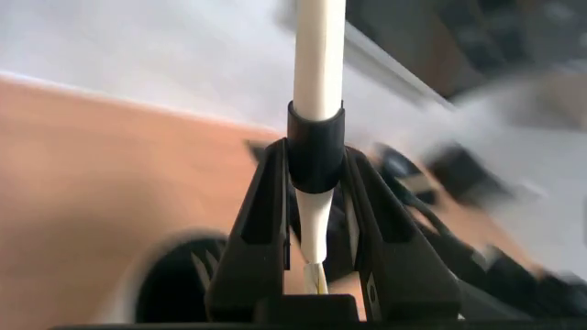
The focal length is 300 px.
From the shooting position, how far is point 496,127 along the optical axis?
116.9 centimetres

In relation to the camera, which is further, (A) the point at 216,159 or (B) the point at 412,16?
(A) the point at 216,159

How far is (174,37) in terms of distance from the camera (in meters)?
0.54

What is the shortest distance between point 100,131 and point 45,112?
0.273 feet

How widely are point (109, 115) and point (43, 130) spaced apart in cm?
12.3

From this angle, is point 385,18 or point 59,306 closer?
point 59,306

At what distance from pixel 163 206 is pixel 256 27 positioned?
39.7 centimetres

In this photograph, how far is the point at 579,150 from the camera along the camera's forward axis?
1.11 m

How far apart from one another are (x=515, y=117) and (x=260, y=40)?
1039 millimetres

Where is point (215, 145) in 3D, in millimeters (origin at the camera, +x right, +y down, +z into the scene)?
(-185, -50, 708)

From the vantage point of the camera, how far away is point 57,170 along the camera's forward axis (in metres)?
0.44

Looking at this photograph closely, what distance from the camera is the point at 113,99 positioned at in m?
0.58

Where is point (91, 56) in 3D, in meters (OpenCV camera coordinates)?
(-0.346, -0.187, 0.501)

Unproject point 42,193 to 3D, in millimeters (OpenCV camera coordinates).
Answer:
(-344, 39, 401)

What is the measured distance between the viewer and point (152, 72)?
577 mm

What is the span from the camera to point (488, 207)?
1224mm

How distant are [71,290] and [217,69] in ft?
1.55

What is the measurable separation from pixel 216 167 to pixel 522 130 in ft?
3.78

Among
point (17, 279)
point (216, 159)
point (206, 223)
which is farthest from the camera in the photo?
point (216, 159)

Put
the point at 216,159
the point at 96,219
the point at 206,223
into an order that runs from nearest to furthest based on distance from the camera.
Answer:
the point at 96,219
the point at 206,223
the point at 216,159

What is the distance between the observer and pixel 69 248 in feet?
1.24

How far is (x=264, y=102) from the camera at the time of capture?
792mm

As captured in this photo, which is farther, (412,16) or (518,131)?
(518,131)
